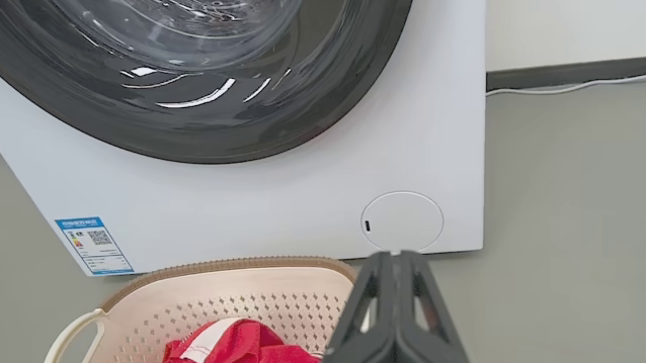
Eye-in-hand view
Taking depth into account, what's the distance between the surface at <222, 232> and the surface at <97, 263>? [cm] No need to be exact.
21 cm

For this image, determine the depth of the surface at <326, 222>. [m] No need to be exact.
0.71 m

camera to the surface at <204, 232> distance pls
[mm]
748 mm

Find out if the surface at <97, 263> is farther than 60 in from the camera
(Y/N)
N

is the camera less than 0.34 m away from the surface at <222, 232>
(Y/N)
N

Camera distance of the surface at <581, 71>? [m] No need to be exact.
1.03 m

